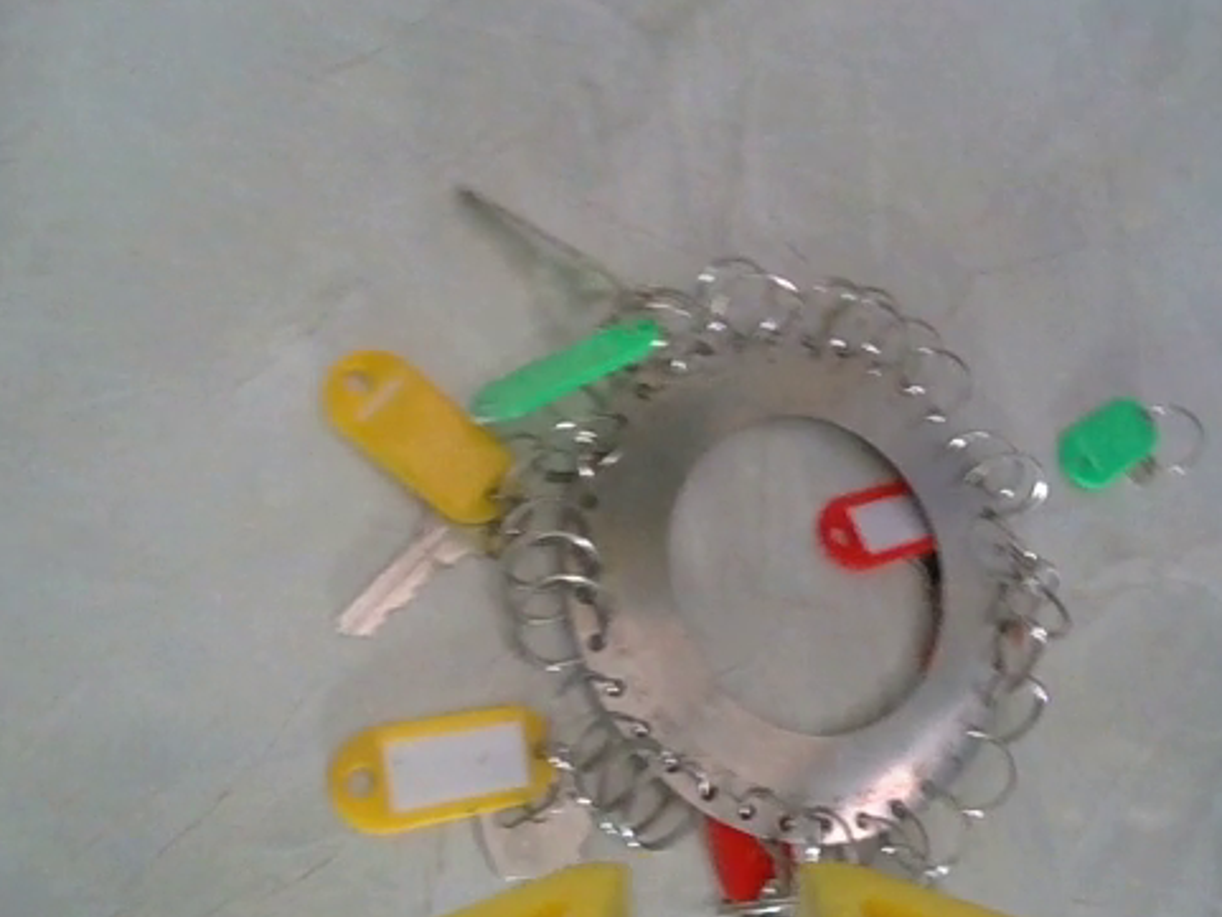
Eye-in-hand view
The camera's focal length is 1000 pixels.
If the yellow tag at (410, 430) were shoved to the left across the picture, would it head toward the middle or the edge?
The edge.

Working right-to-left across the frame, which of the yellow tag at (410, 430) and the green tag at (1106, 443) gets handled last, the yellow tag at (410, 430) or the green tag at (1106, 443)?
The yellow tag.

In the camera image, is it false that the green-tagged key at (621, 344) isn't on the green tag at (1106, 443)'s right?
No.

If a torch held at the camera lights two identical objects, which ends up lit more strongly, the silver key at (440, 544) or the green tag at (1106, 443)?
The silver key.

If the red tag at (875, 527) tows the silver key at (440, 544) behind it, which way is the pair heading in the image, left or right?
Right.

